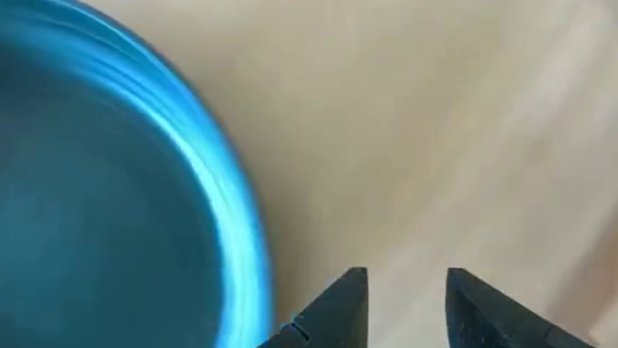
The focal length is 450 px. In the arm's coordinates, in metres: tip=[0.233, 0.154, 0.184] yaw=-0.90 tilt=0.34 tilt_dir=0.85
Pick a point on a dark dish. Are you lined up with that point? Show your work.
Dark dish: at (65, 195)
Spot straight below the gripper: (406, 235)
Gap right in the image ≈ -0.232 m
Gap up in the image ≈ 0.028 m
Image right, in the arm's axes = (cos(yaw), sin(yaw)) = (cos(-0.90), sin(-0.90)) = (0.622, -0.783)
Image up, in the arm's axes = (-sin(yaw), cos(yaw)) = (0.783, 0.622)
Move = gap right · image right + gap up · image up = -0.232 · (0.622, -0.783) + 0.028 · (0.783, 0.622) = (-0.122, 0.199) m
Goal = tip + move = (0.233, 0.154) + (-0.122, 0.199) = (0.111, 0.353) m
Length of the move = √((-0.122)² + 0.199²) = 0.233 m
Lined up (within 0.02 m)? 0.233 ≥ 0.02, so no
